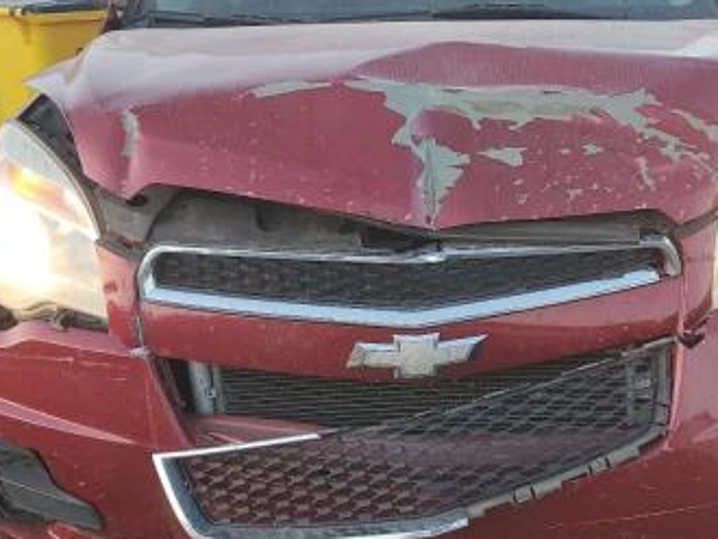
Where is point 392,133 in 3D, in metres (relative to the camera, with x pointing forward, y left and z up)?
(1.83, -0.06, 0.22)

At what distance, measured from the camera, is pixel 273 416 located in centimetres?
186

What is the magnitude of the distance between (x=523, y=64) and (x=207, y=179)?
2.06 feet

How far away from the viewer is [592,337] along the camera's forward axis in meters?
1.76

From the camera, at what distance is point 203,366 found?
188 cm

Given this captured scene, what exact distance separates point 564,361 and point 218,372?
0.56 meters

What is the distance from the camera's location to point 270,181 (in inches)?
71.5

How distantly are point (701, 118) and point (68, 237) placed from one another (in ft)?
3.60

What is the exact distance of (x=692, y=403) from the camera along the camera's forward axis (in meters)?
1.75

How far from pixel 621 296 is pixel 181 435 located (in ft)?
2.42

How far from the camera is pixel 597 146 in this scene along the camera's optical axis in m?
1.81

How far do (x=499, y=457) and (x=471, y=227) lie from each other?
1.22ft

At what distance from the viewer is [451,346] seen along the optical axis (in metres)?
1.75

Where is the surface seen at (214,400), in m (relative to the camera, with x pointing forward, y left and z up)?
(1.88, 0.24, -0.22)

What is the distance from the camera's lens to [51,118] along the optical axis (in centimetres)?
220

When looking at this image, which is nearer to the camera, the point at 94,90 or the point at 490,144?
the point at 490,144

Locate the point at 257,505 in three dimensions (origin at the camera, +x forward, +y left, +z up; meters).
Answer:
(1.87, 0.17, -0.39)

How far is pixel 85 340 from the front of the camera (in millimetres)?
1899

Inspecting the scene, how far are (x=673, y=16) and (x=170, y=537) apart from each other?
184 cm

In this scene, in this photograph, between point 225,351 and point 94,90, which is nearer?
point 225,351
